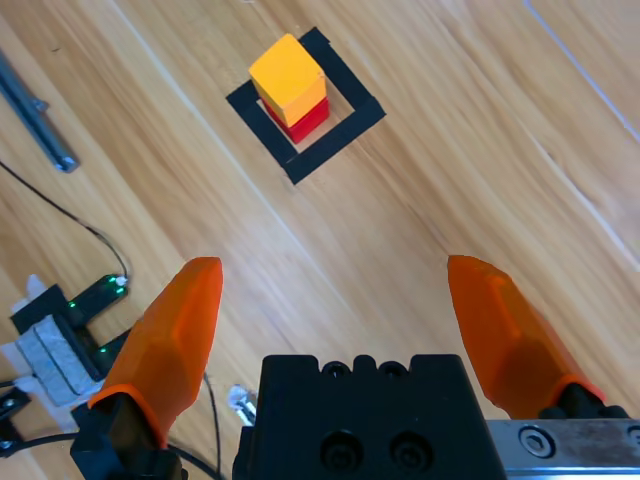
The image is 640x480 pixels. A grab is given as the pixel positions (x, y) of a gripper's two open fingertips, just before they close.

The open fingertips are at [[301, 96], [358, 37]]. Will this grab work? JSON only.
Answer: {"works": false, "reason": "finger_hits_object"}

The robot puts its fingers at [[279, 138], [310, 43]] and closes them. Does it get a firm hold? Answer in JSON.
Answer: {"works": true}

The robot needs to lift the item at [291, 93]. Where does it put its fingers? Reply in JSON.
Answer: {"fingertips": [[260, 117], [321, 61]]}

